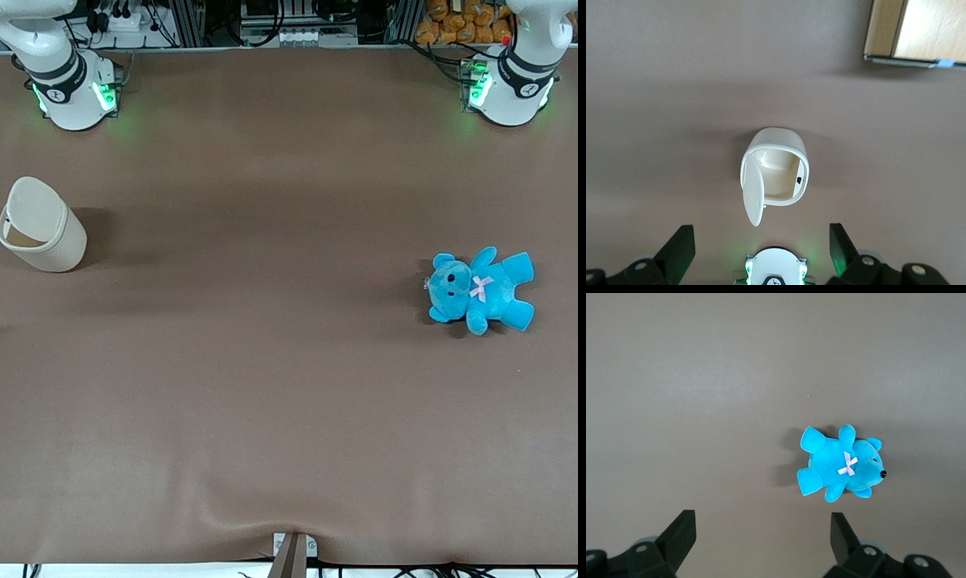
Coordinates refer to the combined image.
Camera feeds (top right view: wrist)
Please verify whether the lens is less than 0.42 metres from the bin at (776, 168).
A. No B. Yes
A.

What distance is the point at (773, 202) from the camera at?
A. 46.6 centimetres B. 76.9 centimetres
A.

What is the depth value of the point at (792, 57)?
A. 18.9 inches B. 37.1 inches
A.

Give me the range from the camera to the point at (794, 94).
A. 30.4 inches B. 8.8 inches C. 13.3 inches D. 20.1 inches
D.

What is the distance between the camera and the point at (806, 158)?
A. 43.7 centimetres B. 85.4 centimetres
A.

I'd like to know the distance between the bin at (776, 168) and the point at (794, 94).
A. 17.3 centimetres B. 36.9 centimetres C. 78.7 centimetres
A.

